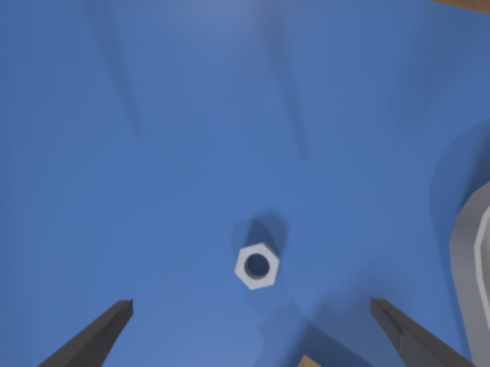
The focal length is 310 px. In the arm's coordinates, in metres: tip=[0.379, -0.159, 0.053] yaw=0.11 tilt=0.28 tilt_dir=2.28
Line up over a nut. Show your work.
Nut: at (248, 274)
Where the gripper would land: (264, 278)
Offset right in the image ≈ -0.012 m
Offset up in the image ≈ 0.002 m
Image right, in the arm's axes = (cos(yaw), sin(yaw)) = (cos(0.11), sin(0.11)) = (0.994, 0.110)
Image up, in the arm's axes = (-sin(yaw), cos(yaw)) = (-0.110, 0.994)
Move = offset right * image right + offset up * image up = -0.012 * (0.994, 0.110) + 0.002 * (-0.110, 0.994) = (-0.012, 0.001) m
Target = tip + move = (0.379, -0.159) + (-0.012, 0.001) = (0.367, -0.158) m
Length of the move = sqrt((-0.012)^2 + 0.001^2) = 0.012 m
Lined up before moving (within 0.02 m)? 0.012 < 0.02, so yes
